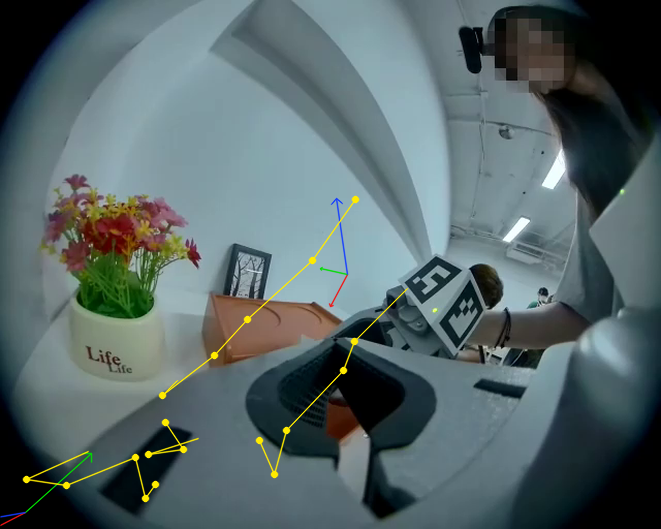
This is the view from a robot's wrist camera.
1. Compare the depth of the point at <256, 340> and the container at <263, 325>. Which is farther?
the container at <263, 325>
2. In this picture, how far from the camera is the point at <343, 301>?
32.2 inches
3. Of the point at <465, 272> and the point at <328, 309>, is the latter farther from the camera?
yes
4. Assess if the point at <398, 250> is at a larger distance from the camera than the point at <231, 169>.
yes
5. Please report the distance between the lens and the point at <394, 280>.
53.9 inches
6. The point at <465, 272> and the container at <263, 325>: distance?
10.3 inches
